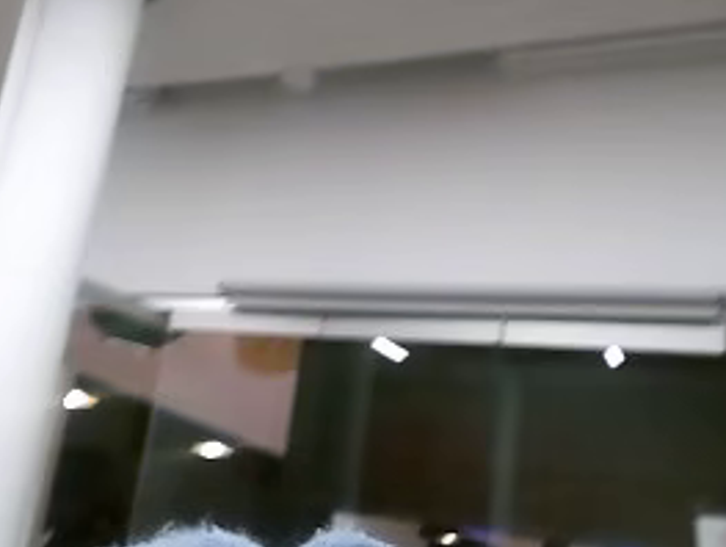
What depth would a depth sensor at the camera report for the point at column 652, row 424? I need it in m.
3.70
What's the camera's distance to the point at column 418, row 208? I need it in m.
3.87
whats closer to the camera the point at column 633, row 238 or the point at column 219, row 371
point at column 633, row 238
